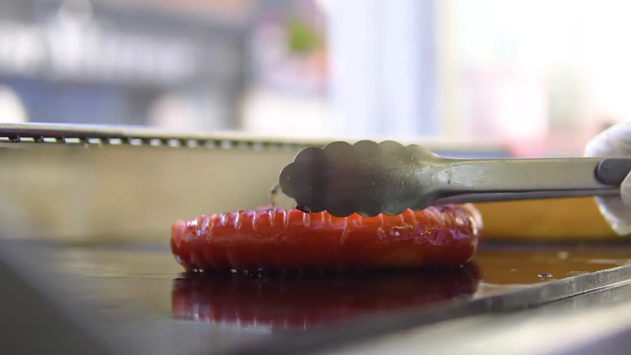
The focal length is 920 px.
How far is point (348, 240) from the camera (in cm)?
44.6
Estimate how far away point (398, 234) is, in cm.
44.7
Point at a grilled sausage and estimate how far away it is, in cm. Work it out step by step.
Pixel: (325, 239)
Edge pixels: (171, 244), (479, 234)
Apparent size = √((479 - 171)² + (244 - 234)²) = 308 px
Real size ≈ 15.0 cm
Distance from the camera = focal length · real size / apparent size = 920 · 15.0 / 308 = 44.8 cm
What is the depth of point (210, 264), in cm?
46.1
